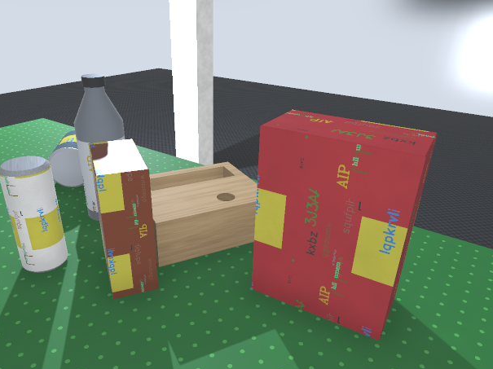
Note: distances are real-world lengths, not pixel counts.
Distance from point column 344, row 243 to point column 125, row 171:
22.1 centimetres
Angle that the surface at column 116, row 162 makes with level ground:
0°
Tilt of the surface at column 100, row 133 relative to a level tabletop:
90°
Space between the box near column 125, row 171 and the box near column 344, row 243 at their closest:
10.8 centimetres
